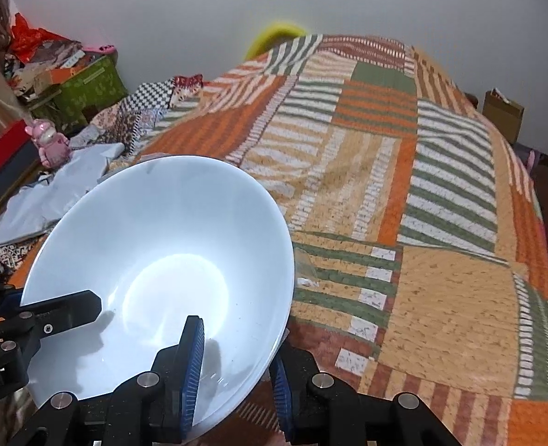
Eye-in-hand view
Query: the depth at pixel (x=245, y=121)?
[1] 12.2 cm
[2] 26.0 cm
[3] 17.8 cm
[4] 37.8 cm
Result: 4
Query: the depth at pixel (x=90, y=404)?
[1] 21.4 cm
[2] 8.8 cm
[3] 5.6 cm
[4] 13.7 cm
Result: 3
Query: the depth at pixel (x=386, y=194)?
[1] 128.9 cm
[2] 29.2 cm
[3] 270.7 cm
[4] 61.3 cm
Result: 2
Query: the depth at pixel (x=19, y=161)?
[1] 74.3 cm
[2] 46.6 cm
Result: 1
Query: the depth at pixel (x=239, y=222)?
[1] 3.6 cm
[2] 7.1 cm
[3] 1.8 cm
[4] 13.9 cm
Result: 4
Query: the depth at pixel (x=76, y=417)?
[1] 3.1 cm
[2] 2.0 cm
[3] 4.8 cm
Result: 3
